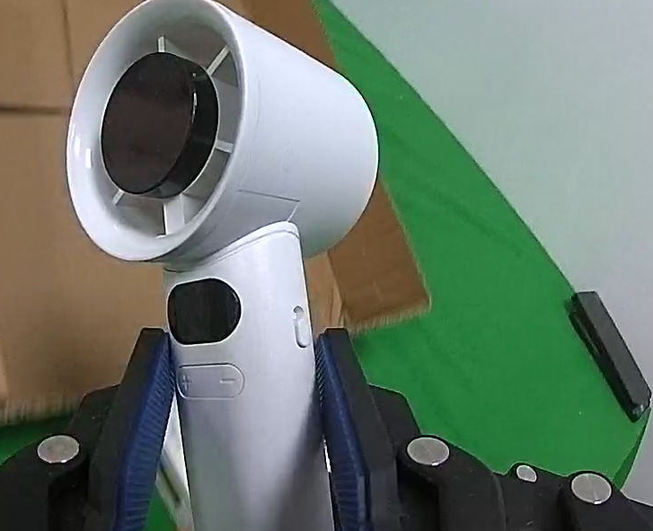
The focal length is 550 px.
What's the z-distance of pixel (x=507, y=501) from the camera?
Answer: The distance between the camera and pixel (x=507, y=501) comes out to 76 millimeters.
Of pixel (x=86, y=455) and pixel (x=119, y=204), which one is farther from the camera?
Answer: Looking at pixel (x=119, y=204) and pixel (x=86, y=455), the one further back is pixel (x=119, y=204).
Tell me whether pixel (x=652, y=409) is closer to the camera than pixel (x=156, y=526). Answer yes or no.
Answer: No
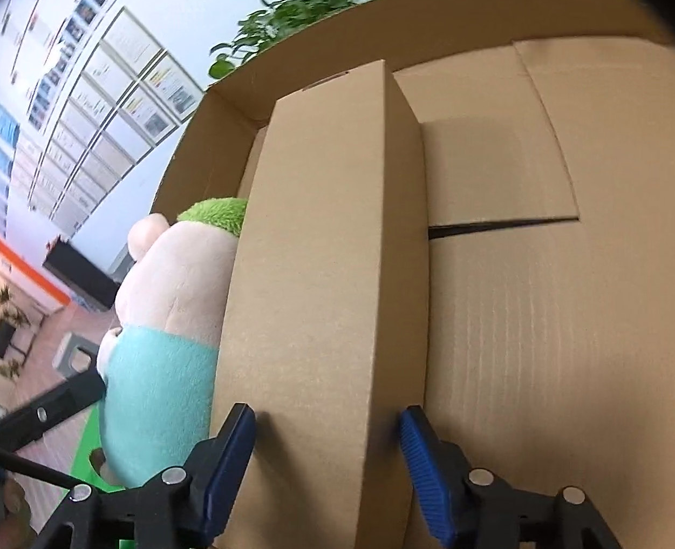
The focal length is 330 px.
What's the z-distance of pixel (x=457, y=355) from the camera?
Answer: The distance between the camera and pixel (x=457, y=355) comes out to 143 millimeters.
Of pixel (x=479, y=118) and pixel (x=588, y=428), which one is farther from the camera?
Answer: Looking at pixel (x=588, y=428) and pixel (x=479, y=118), the one further back is pixel (x=479, y=118).
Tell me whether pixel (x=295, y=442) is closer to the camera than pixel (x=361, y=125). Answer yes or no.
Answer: Yes
